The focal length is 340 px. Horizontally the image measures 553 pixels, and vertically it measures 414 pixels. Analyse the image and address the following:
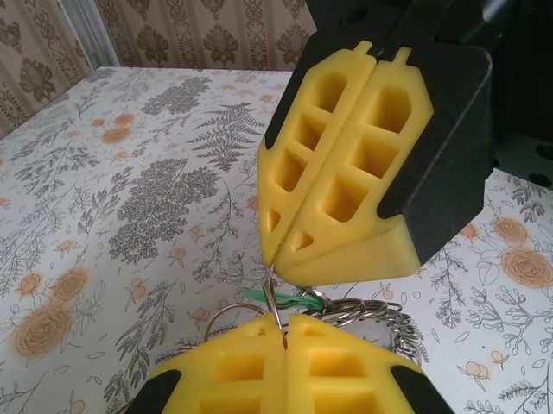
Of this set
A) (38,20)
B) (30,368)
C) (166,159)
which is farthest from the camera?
(38,20)

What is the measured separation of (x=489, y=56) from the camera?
66mm

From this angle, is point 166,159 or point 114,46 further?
point 114,46

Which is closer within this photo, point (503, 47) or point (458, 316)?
point (503, 47)

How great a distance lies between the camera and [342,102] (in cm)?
8.6

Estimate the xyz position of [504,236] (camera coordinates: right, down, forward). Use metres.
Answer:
(0.202, 0.026, 0.299)

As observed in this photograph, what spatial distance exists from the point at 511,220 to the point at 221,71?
49.2 cm

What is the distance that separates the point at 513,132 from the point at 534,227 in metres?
0.27

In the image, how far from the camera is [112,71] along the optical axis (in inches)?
24.58

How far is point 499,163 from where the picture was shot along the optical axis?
0.11m

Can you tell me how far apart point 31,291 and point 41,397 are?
102mm

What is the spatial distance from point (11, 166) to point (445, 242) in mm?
522

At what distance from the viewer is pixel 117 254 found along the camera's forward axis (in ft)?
1.04

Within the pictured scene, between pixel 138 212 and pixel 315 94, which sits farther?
pixel 138 212

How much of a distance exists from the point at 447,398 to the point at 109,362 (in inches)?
9.34

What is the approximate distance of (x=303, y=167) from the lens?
0.10m

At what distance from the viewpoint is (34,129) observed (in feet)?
1.63

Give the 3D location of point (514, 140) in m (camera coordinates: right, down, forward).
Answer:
(0.071, -0.020, 0.100)

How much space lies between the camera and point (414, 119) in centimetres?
7.4

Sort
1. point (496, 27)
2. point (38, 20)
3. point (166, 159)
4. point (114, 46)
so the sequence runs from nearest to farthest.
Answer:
1. point (496, 27)
2. point (166, 159)
3. point (38, 20)
4. point (114, 46)

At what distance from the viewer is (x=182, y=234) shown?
1.085 feet

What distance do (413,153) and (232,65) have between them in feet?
2.09

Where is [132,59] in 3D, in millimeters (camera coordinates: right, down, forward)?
(-302, -304, 686)
